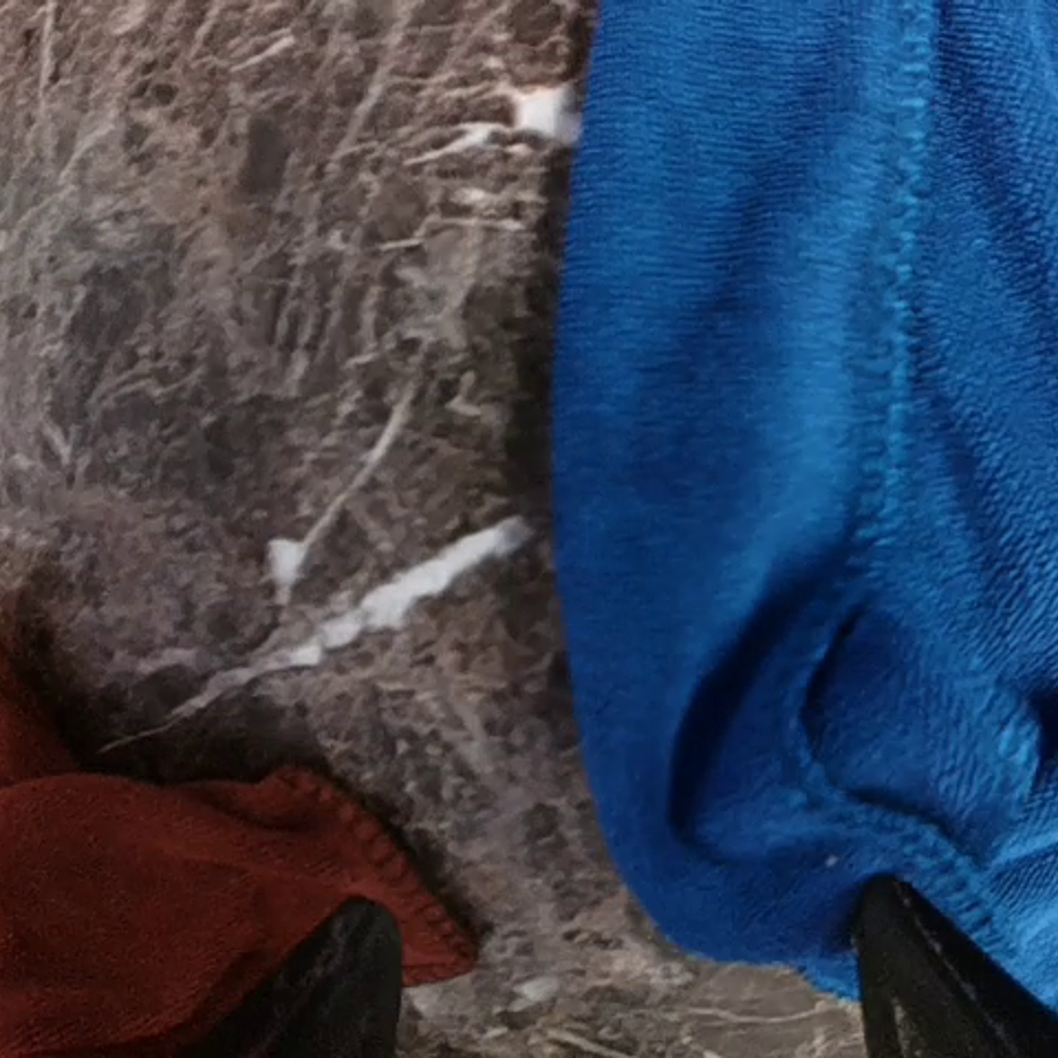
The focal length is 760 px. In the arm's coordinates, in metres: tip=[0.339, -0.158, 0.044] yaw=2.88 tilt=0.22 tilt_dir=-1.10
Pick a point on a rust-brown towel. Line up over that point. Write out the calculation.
Rust-brown towel: at (109, 913)
Where the gripper would land: (640, 878)
Error right in the image ≈ -0.105 m
Error up in the image ≈ -0.026 m
Image right, in the arm's axes = (cos(yaw), sin(yaw)) = (cos(2.88), sin(2.88)) = (-0.966, 0.259)
Image up, in the arm's axes = (-sin(yaw), cos(yaw)) = (-0.259, -0.966)
Move = error right × image right + error up × image up = -0.105 × (-0.966, 0.259) + (-0.026) × (-0.259, -0.966) = (0.108, -0.002) m
Target = tip + move = (0.339, -0.158) + (0.108, -0.002) = (0.447, -0.160) m
Distance to move = √(0.108² + (-0.002)²) = 0.108 m
Lined up before the move (within 0.02 m)? 0.108 ≥ 0.02, so no
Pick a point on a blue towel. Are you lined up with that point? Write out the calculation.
Blue towel: at (946, 358)
Where the gripper would land: (640, 878)
Error right in the image ≈ 0.038 m
Error up in the image ≈ 0.073 m
Image right, in the arm's axes = (cos(yaw), sin(yaw)) = (cos(2.88), sin(2.88)) = (-0.966, 0.259)
Image up, in the arm's axes = (-sin(yaw), cos(yaw)) = (-0.259, -0.966)
Move = error right × image right + error up × image up = 0.038 × (-0.966, 0.259) + 0.073 × (-0.259, -0.966) = (-0.056, -0.061) m
Target = tip + move = (0.339, -0.158) + (-0.056, -0.061) = (0.283, -0.219) m
Distance to move = √((-0.056)² + (-0.061)²) = 0.083 m
Lined up (within 0.02 m)? 0.083 ≥ 0.02, so no
